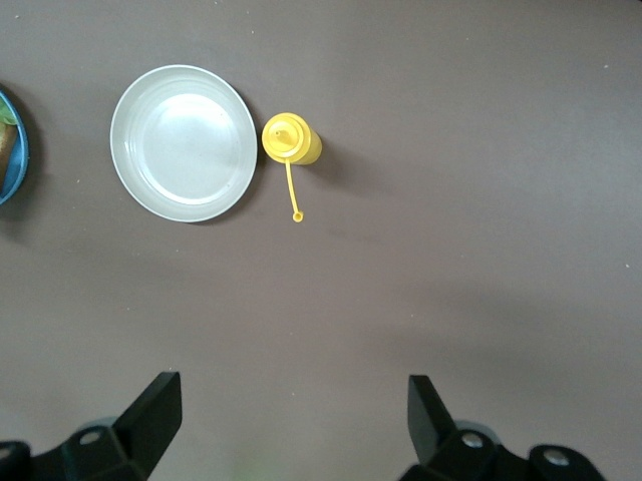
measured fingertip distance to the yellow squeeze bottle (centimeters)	25
